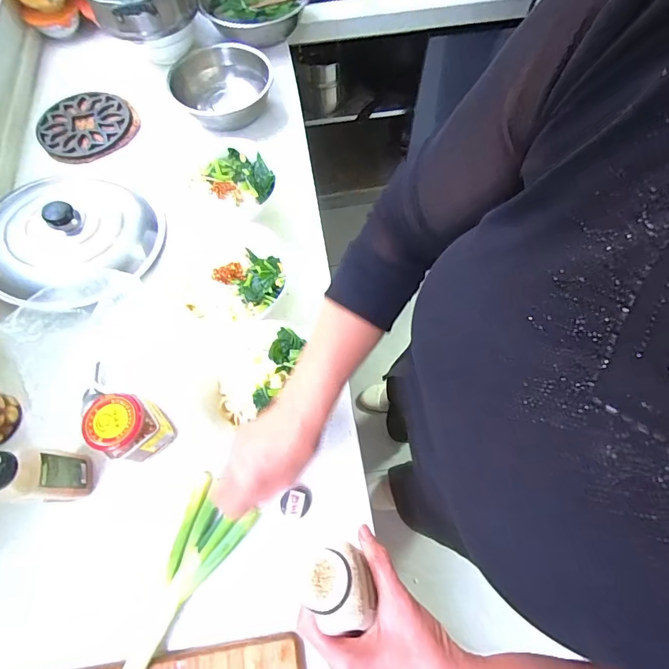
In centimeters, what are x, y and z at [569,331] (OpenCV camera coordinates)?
(11.2, -0.1, 18.9)

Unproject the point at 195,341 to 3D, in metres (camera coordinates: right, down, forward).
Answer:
(-0.209, 0.011, 0.603)

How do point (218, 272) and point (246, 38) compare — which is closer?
point (218, 272)

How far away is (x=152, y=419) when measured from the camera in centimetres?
52.6

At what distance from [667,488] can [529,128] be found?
0.182 m

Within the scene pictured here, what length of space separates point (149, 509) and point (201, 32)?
961 mm

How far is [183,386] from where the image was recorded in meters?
0.598

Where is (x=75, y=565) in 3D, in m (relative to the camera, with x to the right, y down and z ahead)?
(-0.458, 0.408, 0.709)

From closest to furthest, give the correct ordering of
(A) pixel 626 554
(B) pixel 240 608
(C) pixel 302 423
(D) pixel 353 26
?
(A) pixel 626 554
(C) pixel 302 423
(B) pixel 240 608
(D) pixel 353 26

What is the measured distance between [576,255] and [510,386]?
0.077m

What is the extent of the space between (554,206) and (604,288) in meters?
0.048

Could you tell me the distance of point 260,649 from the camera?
0.471 meters

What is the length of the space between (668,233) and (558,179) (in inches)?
2.20

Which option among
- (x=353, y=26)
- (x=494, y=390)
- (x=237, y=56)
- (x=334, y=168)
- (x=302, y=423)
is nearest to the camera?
(x=494, y=390)

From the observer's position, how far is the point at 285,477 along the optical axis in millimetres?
388

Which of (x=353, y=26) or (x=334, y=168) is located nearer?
(x=353, y=26)

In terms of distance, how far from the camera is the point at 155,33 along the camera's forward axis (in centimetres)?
80.8

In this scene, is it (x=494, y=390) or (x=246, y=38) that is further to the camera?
(x=246, y=38)

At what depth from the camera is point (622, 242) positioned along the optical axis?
169mm

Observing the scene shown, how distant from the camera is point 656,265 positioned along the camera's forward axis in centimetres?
15.7

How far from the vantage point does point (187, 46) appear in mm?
890

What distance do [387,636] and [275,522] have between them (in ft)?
0.915

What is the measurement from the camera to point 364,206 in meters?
1.717
